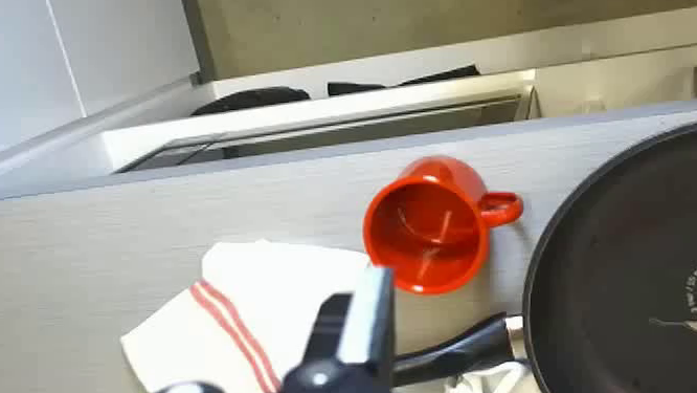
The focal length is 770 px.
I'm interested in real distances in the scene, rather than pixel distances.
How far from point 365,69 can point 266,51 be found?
249mm

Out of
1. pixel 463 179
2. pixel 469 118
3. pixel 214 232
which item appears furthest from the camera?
pixel 469 118

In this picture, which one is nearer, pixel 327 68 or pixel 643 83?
pixel 643 83

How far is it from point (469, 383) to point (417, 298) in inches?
3.23

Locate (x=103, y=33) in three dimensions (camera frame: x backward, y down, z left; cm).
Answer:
(-117.7, -23.5, 34.8)

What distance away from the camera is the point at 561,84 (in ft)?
3.086

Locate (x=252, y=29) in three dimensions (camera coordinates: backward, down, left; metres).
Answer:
(-1.520, -0.318, 0.178)

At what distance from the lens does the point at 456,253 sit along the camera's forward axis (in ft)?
1.840

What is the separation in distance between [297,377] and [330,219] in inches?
20.34

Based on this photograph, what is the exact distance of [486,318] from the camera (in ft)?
2.053

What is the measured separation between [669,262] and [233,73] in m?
1.132

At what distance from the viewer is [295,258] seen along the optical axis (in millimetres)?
649

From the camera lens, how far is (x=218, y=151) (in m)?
0.990

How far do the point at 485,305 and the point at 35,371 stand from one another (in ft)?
1.433

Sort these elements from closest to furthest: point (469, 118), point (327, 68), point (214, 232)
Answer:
1. point (214, 232)
2. point (469, 118)
3. point (327, 68)

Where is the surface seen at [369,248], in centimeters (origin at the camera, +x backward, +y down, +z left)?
(-54.2, 3.7, -1.6)

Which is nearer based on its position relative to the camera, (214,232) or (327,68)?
(214,232)

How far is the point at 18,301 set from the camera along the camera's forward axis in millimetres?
746

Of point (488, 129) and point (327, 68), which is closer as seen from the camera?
point (488, 129)

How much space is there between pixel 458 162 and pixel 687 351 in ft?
0.814

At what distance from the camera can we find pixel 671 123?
1.747 feet

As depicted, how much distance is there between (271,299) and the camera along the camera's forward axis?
663 millimetres

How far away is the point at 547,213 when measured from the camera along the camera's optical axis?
1.909 feet
